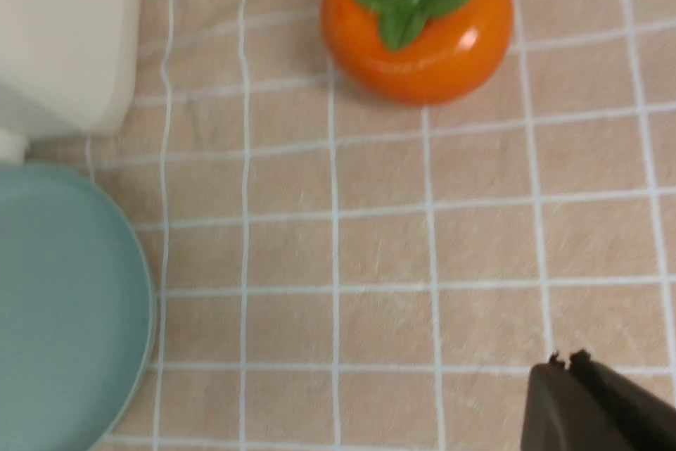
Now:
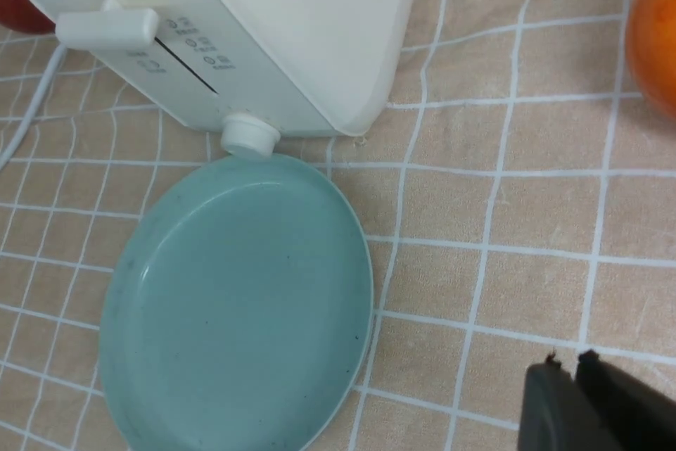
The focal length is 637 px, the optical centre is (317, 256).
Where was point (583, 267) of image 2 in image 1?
[327, 223]
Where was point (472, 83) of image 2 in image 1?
[210, 74]
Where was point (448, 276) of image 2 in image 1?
[218, 250]
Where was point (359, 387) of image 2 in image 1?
[154, 364]
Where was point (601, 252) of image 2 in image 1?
[339, 208]
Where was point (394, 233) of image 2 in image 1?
[163, 220]
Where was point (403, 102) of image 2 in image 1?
[149, 98]
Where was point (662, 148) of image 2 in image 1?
[369, 117]
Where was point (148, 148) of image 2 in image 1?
out of view
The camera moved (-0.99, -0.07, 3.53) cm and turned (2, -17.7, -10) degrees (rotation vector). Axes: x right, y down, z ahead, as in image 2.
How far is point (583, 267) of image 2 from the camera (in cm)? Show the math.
Match in image 1: (327, 223)
Lens distortion: small
With the camera's turn undone = (327, 223) rotated by (-2, 17.7, 10) degrees = (534, 264)
Shift in x = 534 − 583 = -49 px
Pixels from centre = 534 − 317 = 217 px
Depth = (focal length × move right − pixels from centre × move ahead) ÷ shift = (637 × (-0.99) − 217 × 3.53) ÷ (-49) = (-630.63 − 766.01) ÷ (-49) = -1396.64 ÷ (-49) = 28.5 cm
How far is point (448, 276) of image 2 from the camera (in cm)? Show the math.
Match in image 1: (218, 250)
Lens distortion: small
With the camera's turn undone = (218, 250) rotated by (-2, 17.7, 10) degrees = (416, 272)
Shift in x = 416 − 448 = -32 px
Pixels from centre = 416 − 317 = 99 px
Depth = (focal length × move right − pixels from centre × move ahead) ÷ shift = (637 × (-0.99) − 99 × 3.53) ÷ (-32) = (-630.63 − 349.47) ÷ (-32) = -980.1 ÷ (-32) = 30.6 cm
